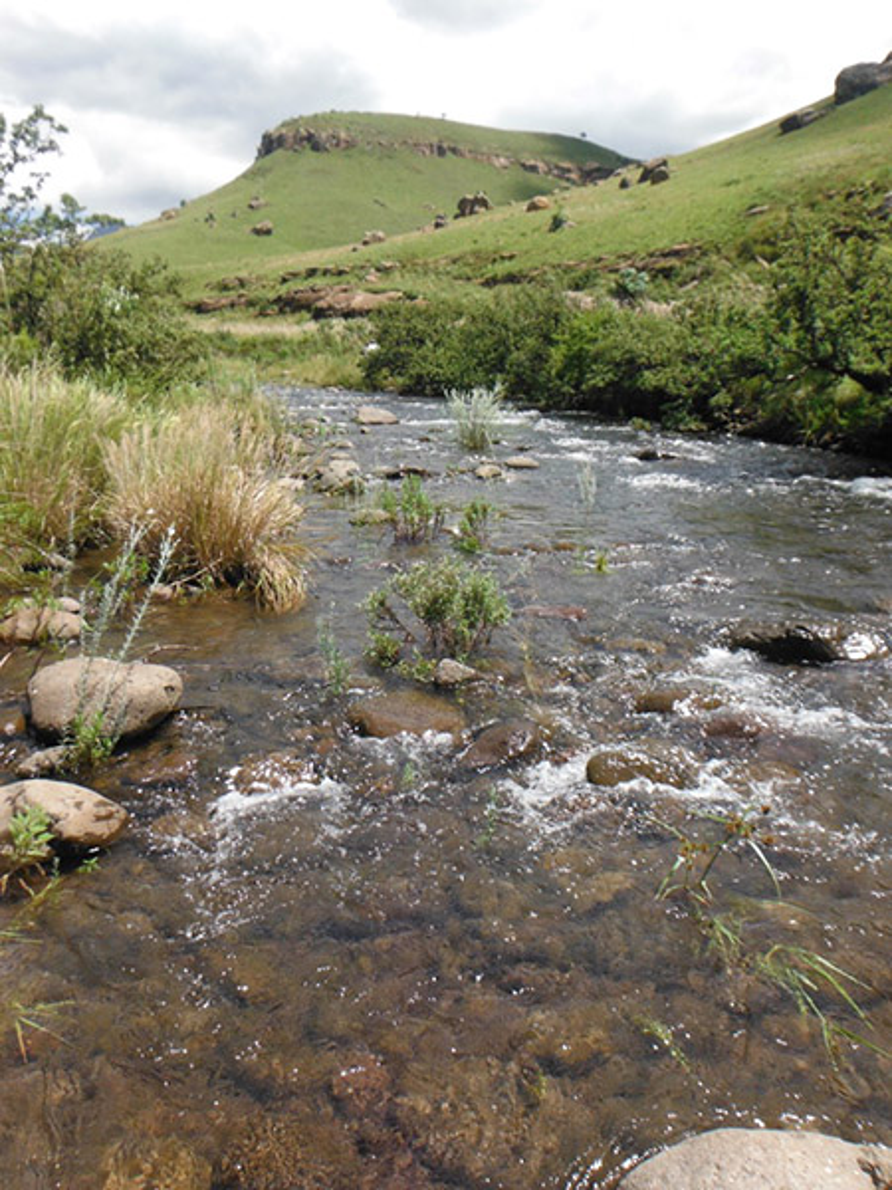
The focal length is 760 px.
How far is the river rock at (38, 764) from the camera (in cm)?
377.9
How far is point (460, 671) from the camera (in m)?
5.125
